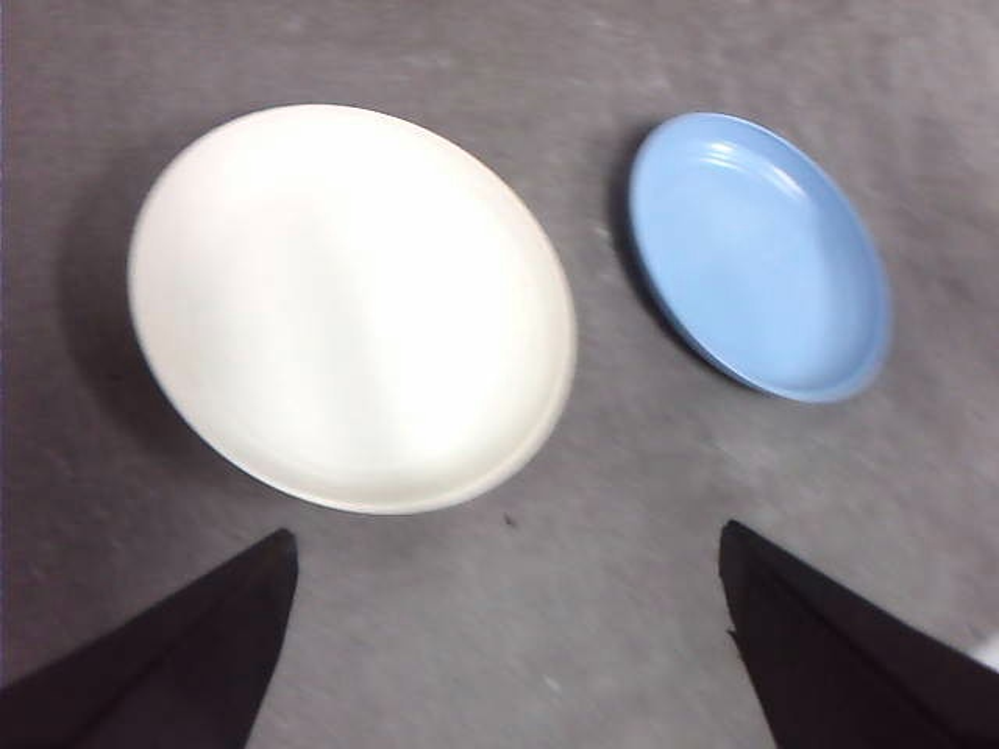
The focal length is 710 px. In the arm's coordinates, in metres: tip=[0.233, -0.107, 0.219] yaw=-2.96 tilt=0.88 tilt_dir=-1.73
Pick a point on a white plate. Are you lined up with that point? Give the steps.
White plate: pixel (351, 305)
Spot straight below the gripper: (332, 652)
Gap right in the image ≈ -0.009 m (measured in the arm's xy plane; from this camera angle, the point appears right of the landing spot)
Gap up in the image ≈ 0.156 m
Image right, in the arm's axes = (cos(yaw), sin(yaw)) = (cos(-2.96), sin(-2.96)) = (-0.984, -0.181)
Image up, in the arm's axes = (-sin(yaw), cos(yaw)) = (0.181, -0.984)
Move = gap right * image right + gap up * image up = -0.009 * (-0.984, -0.181) + 0.156 * (0.181, -0.984) = (0.037, -0.152) m
Goal = tip + move = (0.233, -0.107) + (0.037, -0.152) = (0.270, -0.259) m
Length of the move = sqrt(0.037^2 + (-0.152)^2) = 0.156 m
Lined up (within 0.02 m)? 0.156 >= 0.02, so no
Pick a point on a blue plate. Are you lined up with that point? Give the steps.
Blue plate: pixel (760, 261)
Spot straight below the gripper: (332, 652)
Gap right in the image ≈ 0.256 m
Gap up in the image ≈ 0.251 m
Image right, in the arm's axes = (cos(yaw), sin(yaw)) = (cos(-2.96), sin(-2.96)) = (-0.984, -0.181)
Image up, in the arm's axes = (-sin(yaw), cos(yaw)) = (0.181, -0.984)
Move = gap right * image right + gap up * image up = 0.256 * (-0.984, -0.181) + 0.251 * (0.181, -0.984) = (-0.206, -0.293) m
Goal = tip + move = (0.233, -0.107) + (-0.206, -0.293) = (0.027, -0.400) m
Length of the move = sqrt((-0.206)^2 + (-0.293)^2) = 0.358 m
Lined up (within 0.02 m)? 0.358 >= 0.02, so no
